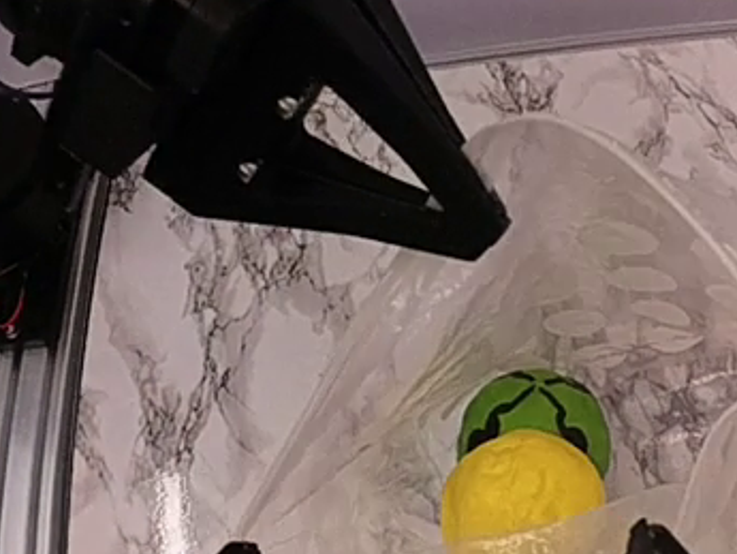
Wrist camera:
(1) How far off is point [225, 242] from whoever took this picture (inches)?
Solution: 21.4
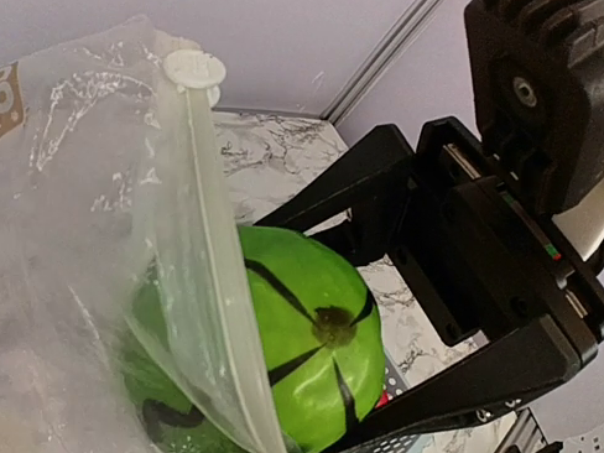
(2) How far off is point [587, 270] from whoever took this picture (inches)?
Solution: 4.4
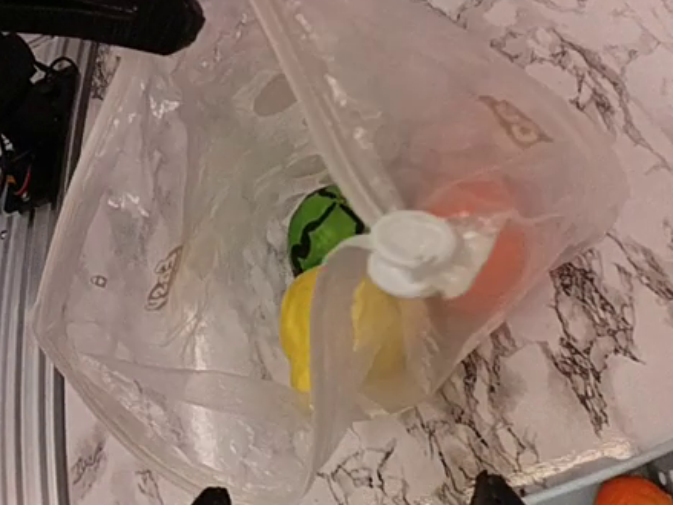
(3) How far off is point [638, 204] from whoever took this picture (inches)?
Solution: 14.0
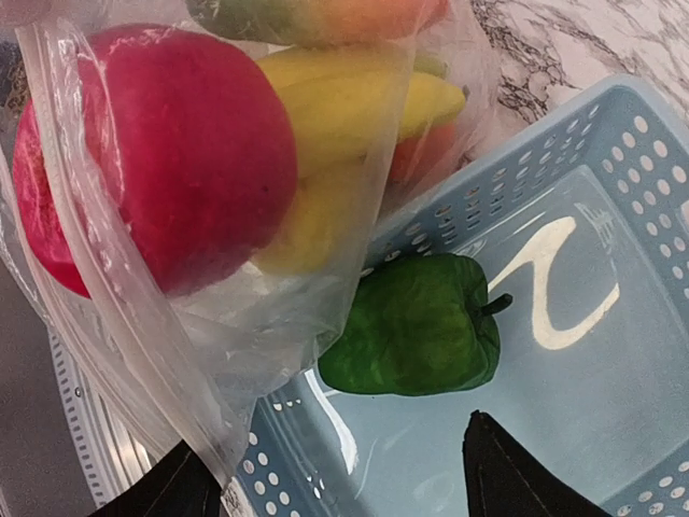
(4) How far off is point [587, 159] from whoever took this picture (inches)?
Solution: 7.3
